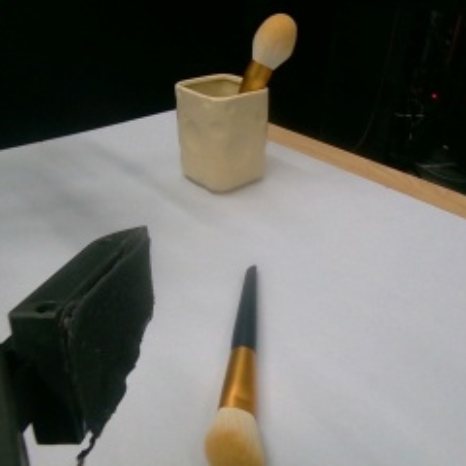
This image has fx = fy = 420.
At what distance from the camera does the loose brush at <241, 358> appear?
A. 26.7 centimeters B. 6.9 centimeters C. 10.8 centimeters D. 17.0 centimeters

A

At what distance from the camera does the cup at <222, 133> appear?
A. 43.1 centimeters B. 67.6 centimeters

A

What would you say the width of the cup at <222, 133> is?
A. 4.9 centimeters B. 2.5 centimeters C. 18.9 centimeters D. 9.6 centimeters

D

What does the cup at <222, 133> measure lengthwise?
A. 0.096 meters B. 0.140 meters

B

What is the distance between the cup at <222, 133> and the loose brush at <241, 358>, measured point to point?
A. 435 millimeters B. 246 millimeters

B

